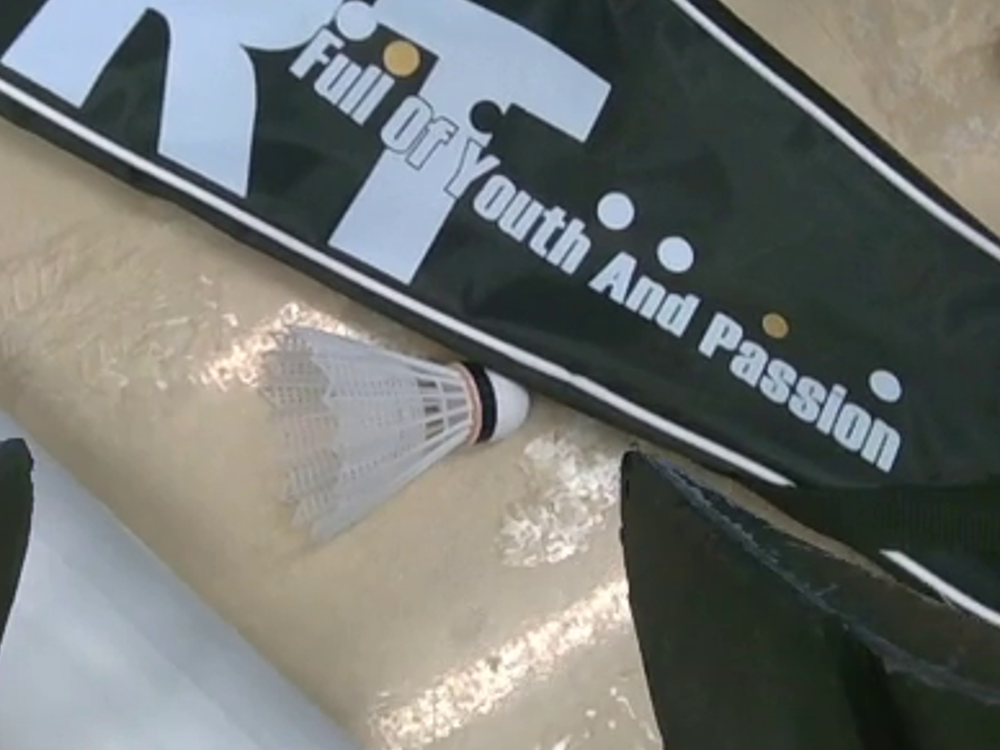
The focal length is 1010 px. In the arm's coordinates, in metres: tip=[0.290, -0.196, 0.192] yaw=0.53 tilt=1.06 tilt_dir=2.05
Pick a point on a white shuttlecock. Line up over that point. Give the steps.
White shuttlecock: pixel (369, 416)
Where the gripper would land: (298, 498)
Error right in the picture ≈ 0.019 m
Error up in the picture ≈ 0.020 m
Picture right, in the arm's axes = (cos(yaw), sin(yaw)) = (cos(0.53), sin(0.53)) = (0.863, 0.506)
Picture up, in the arm's axes = (-sin(yaw), cos(yaw)) = (-0.506, 0.863)
Move = error right × picture right + error up × picture up = 0.019 × (0.863, 0.506) + 0.020 × (-0.506, 0.863) = (0.006, 0.027) m
New position = tip + move = (0.290, -0.196) + (0.006, 0.027) = (0.296, -0.169) m
Distance to move = √(0.006² + 0.027²) = 0.028 m
Lined up before the move (within 0.02 m)? 0.028 ≥ 0.02, so no
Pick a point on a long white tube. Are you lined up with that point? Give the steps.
Long white tube: pixel (135, 712)
Where the gripper would land: (298, 498)
Error right in the picture ≈ -0.039 m
Error up in the picture ≈ -0.053 m
Picture right, in the arm's axes = (cos(yaw), sin(yaw)) = (cos(0.53), sin(0.53)) = (0.863, 0.506)
Picture up, in the arm's axes = (-sin(yaw), cos(yaw)) = (-0.506, 0.863)
Move = error right × picture right + error up × picture up = -0.039 × (0.863, 0.506) + (-0.053) × (-0.506, 0.863) = (-0.007, -0.065) m
New position = tip + move = (0.290, -0.196) + (-0.007, -0.065) = (0.283, -0.261) m
Distance to move = √((-0.007)² + (-0.065)²) = 0.065 m
Lined up (within 0.02 m)? 0.065 ≥ 0.02, so no
